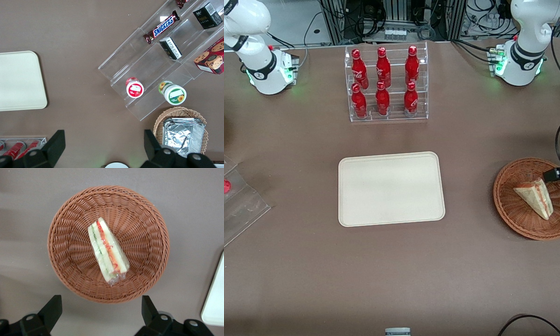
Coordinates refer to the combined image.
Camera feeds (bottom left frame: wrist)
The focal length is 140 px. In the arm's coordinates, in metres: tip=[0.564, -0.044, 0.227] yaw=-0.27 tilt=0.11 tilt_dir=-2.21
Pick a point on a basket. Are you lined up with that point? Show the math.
Basket: pixel (63, 220)
Spot straight below the gripper: (108, 266)
Offset right in the picture: about -0.110 m
Offset up in the picture: about 0.086 m
Picture right, in the arm's axes = (cos(yaw), sin(yaw)) = (cos(-0.27), sin(-0.27)) = (0.964, -0.267)
Picture up, in the arm's axes = (-sin(yaw), cos(yaw)) = (0.267, 0.964)
Move = offset right * picture right + offset up * picture up = -0.110 * (0.964, -0.267) + 0.086 * (0.267, 0.964) = (-0.083, 0.112) m
New position = tip + move = (0.564, -0.044) + (-0.083, 0.112) = (0.481, 0.068) m
Length of the move = sqrt((-0.083)^2 + 0.112^2) = 0.139 m
Lined up (within 0.02 m)? 0.139 >= 0.02, so no
